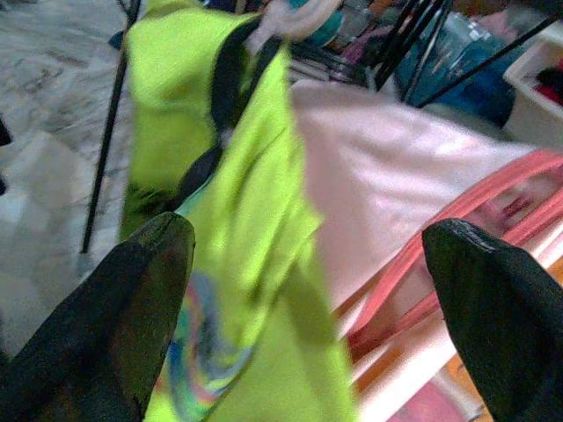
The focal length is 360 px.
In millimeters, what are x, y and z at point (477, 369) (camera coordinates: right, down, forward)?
(44, 36, 79)

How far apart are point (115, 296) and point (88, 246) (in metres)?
0.963

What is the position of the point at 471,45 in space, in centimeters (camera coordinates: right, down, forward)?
(48.8, -41.6, 90.6)

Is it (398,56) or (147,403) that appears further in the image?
(398,56)

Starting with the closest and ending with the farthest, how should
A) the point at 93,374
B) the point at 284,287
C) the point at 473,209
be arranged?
the point at 93,374
the point at 284,287
the point at 473,209

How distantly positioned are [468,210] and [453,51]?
2.926 feet

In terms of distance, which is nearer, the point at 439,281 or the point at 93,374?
the point at 93,374

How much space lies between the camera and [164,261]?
3.10 inches

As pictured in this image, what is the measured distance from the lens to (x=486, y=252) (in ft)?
0.250

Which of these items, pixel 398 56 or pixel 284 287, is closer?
pixel 284 287

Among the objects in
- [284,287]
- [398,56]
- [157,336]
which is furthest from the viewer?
[398,56]

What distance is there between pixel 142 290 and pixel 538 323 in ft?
0.235

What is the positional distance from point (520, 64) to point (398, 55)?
283 millimetres

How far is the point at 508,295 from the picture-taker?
6.8cm

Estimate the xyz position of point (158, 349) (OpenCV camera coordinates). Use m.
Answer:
(-0.027, 0.031, 0.079)

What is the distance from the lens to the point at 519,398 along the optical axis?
6.8 centimetres

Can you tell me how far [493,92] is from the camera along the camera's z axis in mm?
904

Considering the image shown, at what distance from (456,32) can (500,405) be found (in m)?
1.082

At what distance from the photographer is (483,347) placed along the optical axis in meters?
0.077

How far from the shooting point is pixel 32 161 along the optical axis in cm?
104.3

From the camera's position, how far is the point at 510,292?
6.8 centimetres

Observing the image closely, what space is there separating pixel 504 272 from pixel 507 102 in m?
1.027

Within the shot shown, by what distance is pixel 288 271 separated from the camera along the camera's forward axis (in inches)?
5.93
